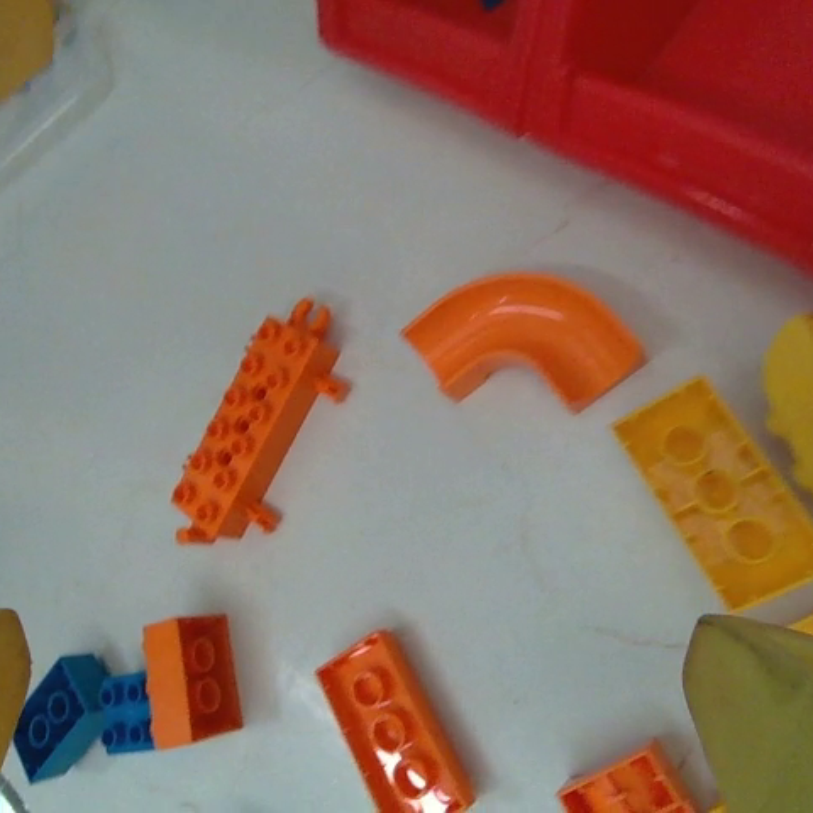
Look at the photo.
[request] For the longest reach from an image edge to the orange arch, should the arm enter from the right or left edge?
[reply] Left
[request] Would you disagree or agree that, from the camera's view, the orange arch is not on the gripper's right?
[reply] Disagree
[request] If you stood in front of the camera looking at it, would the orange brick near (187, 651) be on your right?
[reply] Yes
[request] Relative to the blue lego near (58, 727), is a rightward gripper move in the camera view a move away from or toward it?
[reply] Away from
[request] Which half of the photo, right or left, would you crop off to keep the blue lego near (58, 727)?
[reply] Right
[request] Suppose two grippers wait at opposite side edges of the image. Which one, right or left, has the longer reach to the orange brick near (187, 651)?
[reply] Right
